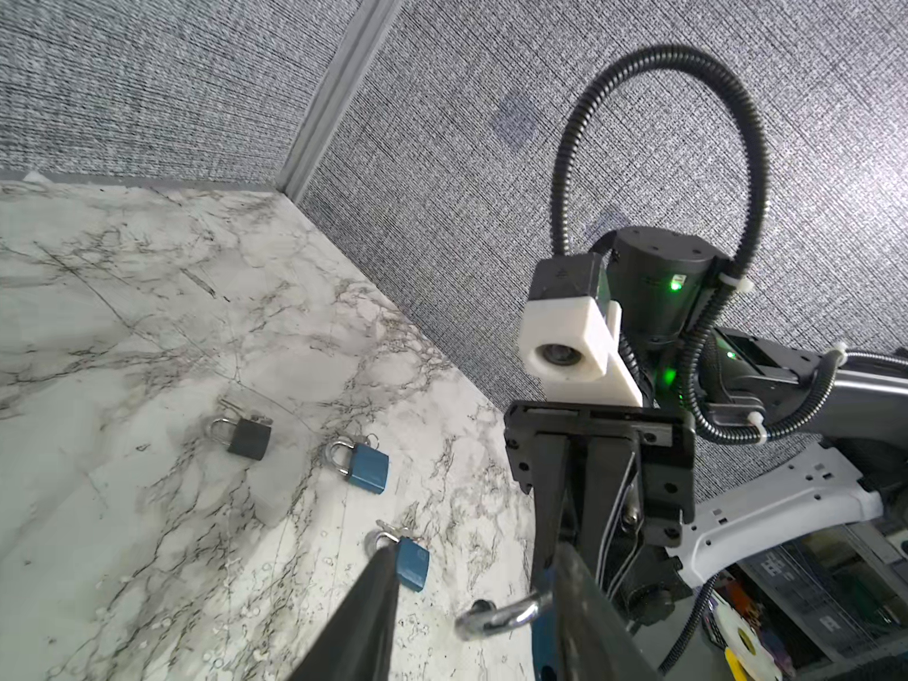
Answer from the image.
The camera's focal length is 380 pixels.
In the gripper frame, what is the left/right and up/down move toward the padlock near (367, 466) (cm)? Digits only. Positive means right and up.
[-10.7, -19.7]

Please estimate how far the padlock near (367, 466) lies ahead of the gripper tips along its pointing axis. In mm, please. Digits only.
248

